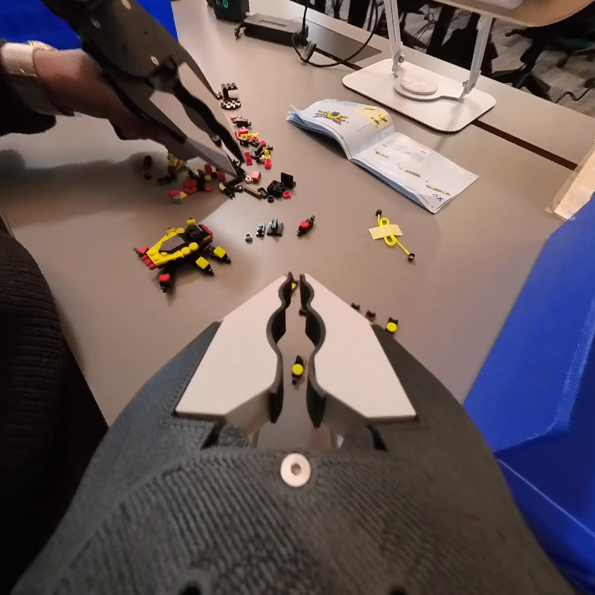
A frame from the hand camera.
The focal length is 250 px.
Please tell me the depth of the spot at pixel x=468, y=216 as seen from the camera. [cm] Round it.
29 cm

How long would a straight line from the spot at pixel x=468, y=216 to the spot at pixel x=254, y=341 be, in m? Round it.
0.31 m

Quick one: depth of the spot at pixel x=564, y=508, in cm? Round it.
16 cm

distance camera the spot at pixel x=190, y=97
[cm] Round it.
26 cm

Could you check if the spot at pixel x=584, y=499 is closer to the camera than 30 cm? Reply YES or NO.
YES

